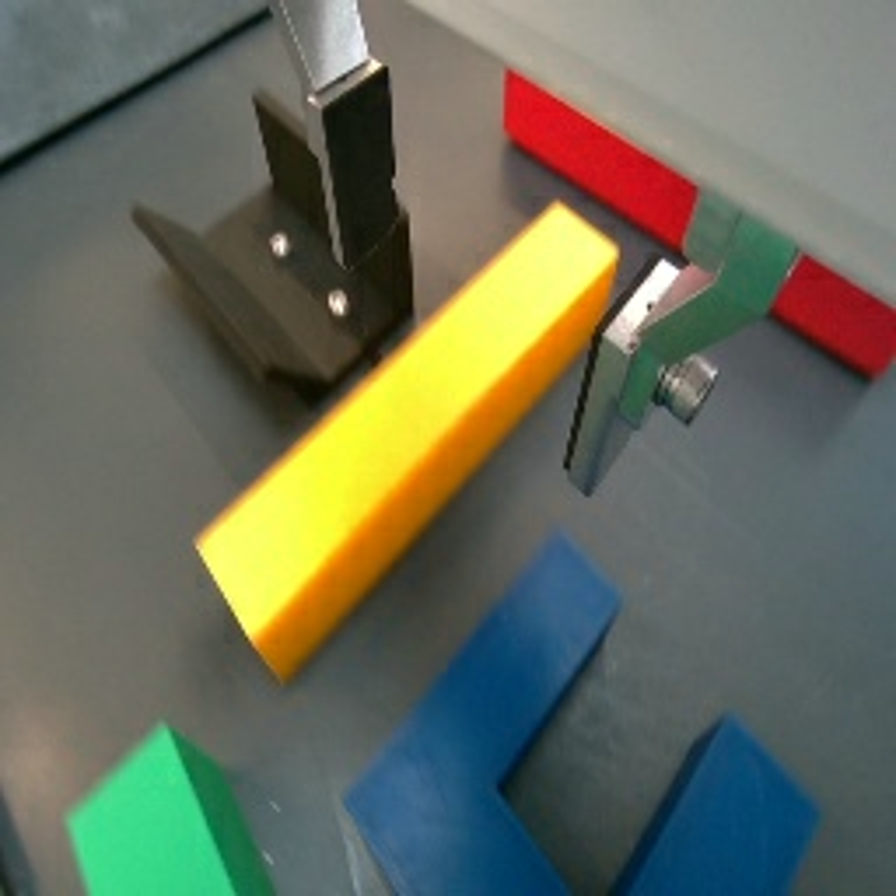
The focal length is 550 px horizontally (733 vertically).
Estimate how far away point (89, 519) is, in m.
0.24
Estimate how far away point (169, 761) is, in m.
0.15
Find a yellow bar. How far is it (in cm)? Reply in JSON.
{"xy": [295, 554], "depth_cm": 19.0}
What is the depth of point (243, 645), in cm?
21.5
